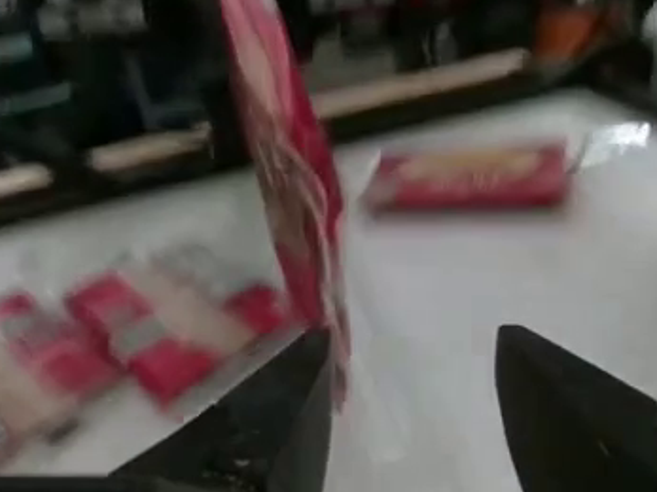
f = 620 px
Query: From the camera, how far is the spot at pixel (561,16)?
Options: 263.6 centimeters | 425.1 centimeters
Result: 263.6 centimeters
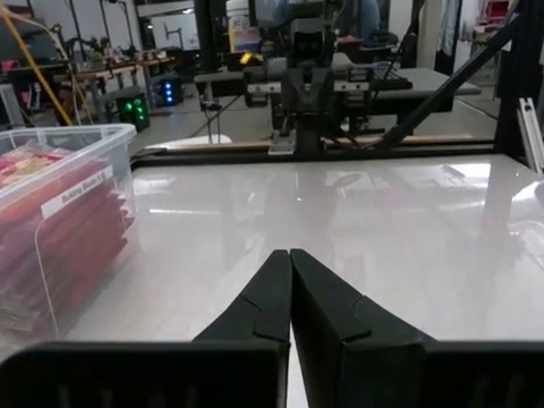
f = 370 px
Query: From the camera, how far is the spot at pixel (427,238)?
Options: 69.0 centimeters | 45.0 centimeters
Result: 45.0 centimeters
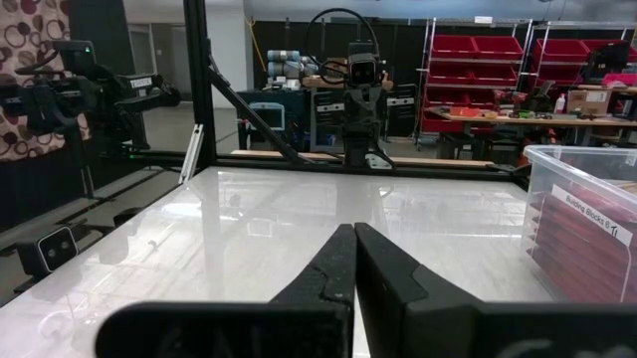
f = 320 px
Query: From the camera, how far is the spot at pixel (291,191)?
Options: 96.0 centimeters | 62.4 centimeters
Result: 62.4 centimeters
